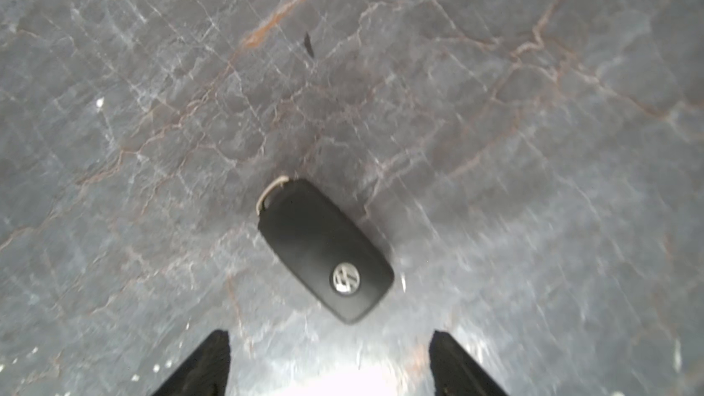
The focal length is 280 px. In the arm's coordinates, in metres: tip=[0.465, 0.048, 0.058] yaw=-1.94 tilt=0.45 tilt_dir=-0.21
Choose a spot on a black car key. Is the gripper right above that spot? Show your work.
Black car key: at (324, 248)
Where the gripper would land: (340, 305)
Error right in the picture: about -0.007 m
Error up in the picture: about 0.023 m
Picture right, in the arm's axes = (cos(yaw), sin(yaw)) = (cos(-1.94), sin(-1.94)) = (-0.361, -0.933)
Picture up, in the arm's axes = (-sin(yaw), cos(yaw)) = (0.933, -0.361)
Move = error right * picture right + error up * picture up = -0.007 * (-0.361, -0.933) + 0.023 * (0.933, -0.361) = (0.024, -0.002) m
Target = tip + move = (0.465, 0.048) + (0.024, -0.002) = (0.489, 0.046) m
Length of the move = sqrt(0.024^2 + (-0.002)^2) = 0.024 m
Lined up (within 0.02 m)? 0.024 >= 0.02, so no
